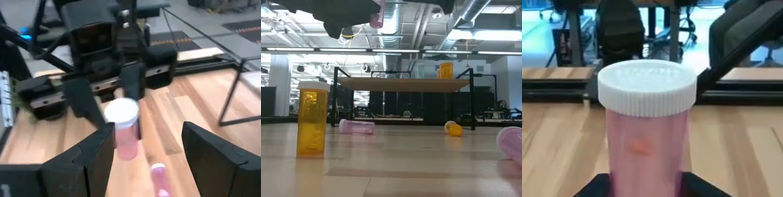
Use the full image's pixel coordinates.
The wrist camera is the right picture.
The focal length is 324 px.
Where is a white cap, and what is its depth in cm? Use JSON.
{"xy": [646, 89], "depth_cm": 8.1}
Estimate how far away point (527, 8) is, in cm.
403.2
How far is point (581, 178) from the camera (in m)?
0.43
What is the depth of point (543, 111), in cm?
60.4
